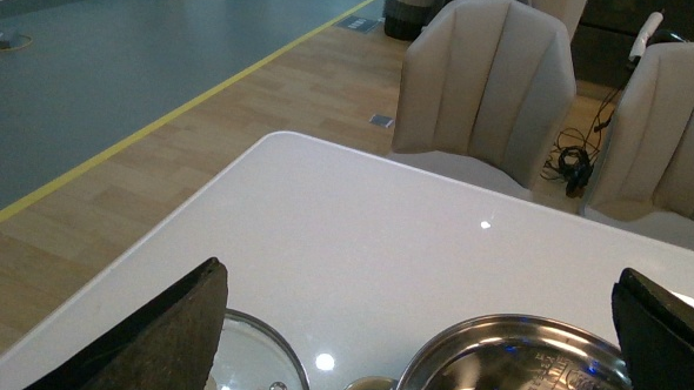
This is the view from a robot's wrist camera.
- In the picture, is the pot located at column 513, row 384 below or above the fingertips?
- Below.
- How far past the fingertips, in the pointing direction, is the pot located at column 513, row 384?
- About 16.6 cm.
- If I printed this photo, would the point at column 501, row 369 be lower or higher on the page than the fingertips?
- Lower.
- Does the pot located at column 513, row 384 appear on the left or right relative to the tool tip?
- Right.
